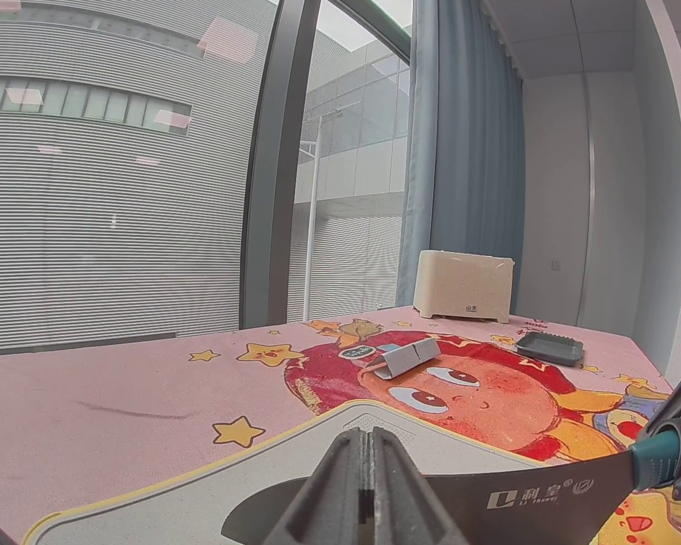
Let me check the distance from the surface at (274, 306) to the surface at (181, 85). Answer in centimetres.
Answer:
67.8cm.
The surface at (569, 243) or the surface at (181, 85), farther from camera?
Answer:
The surface at (569, 243).
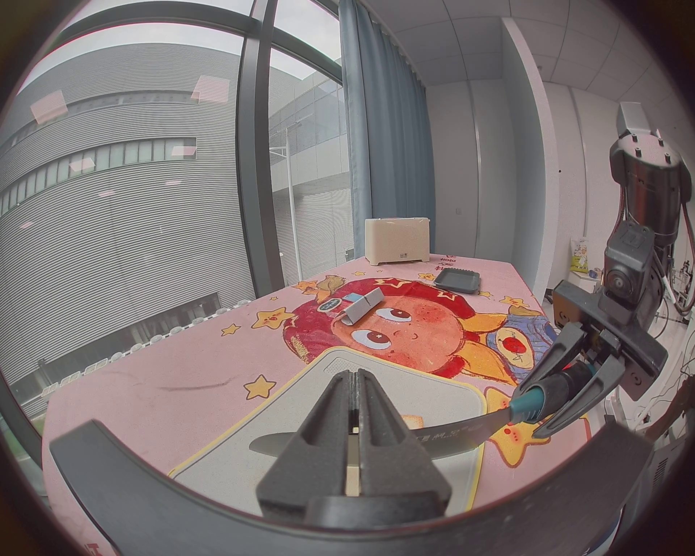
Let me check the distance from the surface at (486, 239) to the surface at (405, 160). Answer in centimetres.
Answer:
163.1cm.
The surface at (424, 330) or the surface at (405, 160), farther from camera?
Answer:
The surface at (405, 160).
